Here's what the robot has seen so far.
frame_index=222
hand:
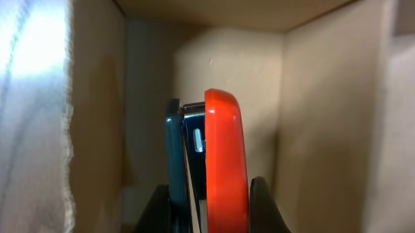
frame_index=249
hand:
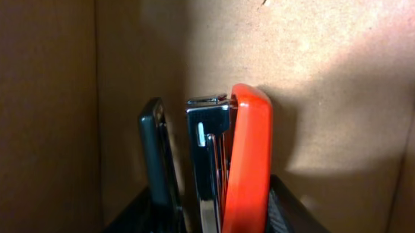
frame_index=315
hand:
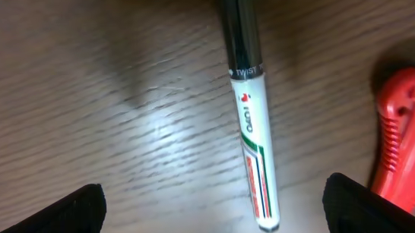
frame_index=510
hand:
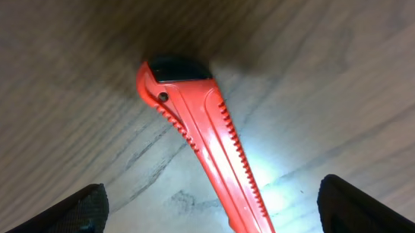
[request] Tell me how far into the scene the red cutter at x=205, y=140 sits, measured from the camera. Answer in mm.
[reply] ~132mm
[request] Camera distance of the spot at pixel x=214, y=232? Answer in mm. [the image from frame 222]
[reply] ~66mm
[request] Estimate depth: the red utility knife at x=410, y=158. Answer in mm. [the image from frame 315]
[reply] ~126mm
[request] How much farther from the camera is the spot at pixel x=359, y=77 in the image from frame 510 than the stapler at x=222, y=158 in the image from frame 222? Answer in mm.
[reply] 75mm
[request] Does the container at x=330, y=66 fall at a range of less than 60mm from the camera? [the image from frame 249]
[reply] No
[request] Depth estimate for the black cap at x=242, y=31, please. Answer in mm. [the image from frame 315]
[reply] ~101mm
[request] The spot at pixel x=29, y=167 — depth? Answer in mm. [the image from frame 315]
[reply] ~144mm
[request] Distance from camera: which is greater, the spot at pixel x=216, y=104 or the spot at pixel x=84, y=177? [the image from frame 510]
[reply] The spot at pixel x=84, y=177
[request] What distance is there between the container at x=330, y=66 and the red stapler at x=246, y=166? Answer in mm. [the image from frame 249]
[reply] ~55mm
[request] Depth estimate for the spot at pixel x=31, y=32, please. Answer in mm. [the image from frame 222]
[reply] ~184mm
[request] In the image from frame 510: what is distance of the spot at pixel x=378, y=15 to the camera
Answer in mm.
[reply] ~133mm
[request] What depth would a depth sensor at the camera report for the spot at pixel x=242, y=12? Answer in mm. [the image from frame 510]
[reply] ~128mm
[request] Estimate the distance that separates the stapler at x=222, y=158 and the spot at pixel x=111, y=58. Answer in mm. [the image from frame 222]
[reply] ~116mm
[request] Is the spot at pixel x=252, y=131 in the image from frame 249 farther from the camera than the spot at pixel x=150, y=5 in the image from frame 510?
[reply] No
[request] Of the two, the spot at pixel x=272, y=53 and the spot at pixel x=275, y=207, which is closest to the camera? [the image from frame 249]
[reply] The spot at pixel x=275, y=207
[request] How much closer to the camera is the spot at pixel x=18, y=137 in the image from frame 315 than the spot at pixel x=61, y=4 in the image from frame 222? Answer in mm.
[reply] 50mm
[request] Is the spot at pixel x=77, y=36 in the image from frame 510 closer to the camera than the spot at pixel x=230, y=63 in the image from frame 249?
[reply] No
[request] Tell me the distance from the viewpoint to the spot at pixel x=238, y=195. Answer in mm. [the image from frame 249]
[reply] ~78mm
